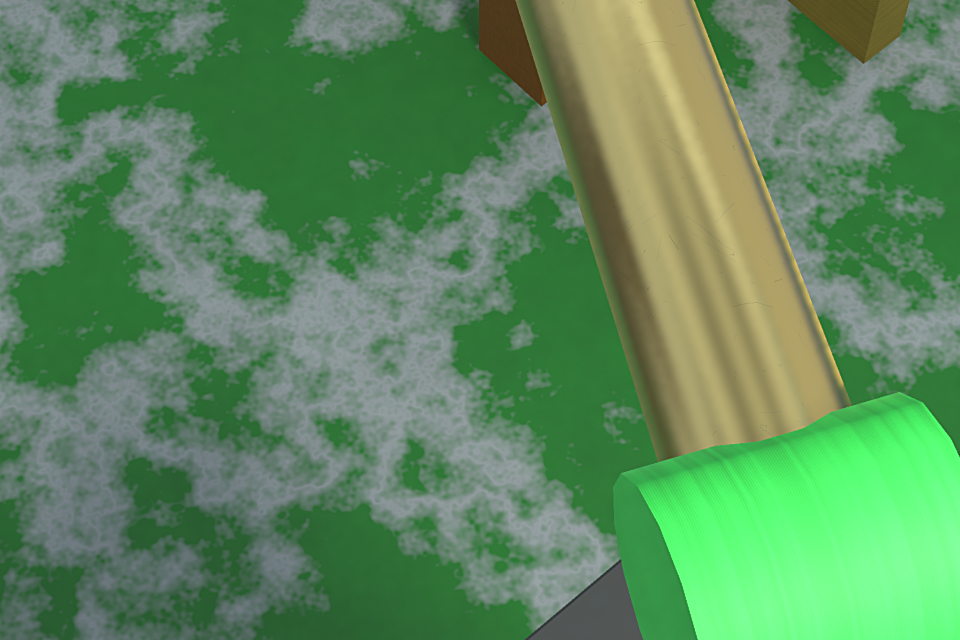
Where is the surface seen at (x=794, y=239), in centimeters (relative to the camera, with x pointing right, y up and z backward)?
(31.6, 8.1, -225.3)

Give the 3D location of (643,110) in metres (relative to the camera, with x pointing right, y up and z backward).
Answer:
(0.047, 0.060, -0.645)

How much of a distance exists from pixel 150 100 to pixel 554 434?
1.862 feet

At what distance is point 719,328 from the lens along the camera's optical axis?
0.589m

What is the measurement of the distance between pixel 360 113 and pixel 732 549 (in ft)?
5.980

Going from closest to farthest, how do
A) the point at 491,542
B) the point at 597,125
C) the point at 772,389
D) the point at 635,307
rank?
the point at 772,389, the point at 635,307, the point at 597,125, the point at 491,542

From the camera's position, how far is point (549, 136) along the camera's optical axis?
2315 millimetres

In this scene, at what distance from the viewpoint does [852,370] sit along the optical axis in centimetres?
218.0

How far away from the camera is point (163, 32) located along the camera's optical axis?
2380 millimetres

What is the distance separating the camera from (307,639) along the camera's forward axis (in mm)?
2041

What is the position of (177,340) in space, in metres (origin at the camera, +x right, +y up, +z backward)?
(-0.296, -0.020, -2.195)

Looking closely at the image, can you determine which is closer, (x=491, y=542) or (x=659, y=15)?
(x=659, y=15)

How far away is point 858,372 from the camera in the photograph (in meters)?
2.178

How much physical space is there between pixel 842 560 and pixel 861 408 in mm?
50

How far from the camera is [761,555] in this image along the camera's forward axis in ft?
1.754

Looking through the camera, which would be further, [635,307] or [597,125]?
[597,125]

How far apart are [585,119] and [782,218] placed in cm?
163.1

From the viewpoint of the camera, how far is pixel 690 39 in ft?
2.200

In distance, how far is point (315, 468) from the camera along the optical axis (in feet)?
6.976

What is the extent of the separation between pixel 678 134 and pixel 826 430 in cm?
11.6

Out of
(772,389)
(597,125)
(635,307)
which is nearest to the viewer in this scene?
(772,389)

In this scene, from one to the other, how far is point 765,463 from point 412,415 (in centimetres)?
161.0
